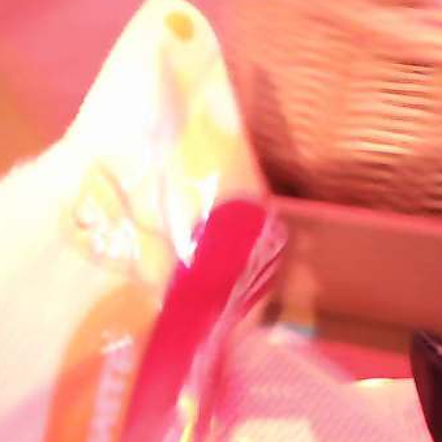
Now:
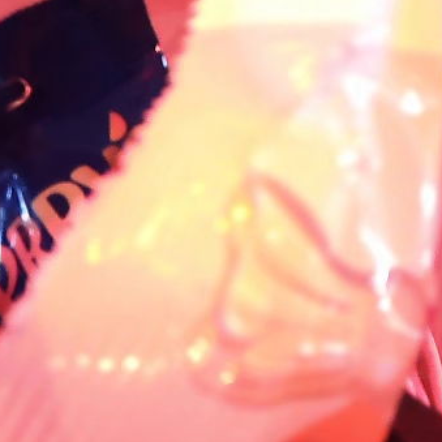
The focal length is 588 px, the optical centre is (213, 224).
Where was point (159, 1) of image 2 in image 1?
out of view
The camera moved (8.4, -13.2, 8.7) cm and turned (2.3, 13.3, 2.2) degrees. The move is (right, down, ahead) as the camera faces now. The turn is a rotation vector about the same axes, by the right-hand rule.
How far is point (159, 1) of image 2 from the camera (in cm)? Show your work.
In image 1: out of view, so can't triangulate
Depth by eye: about 47.4 cm
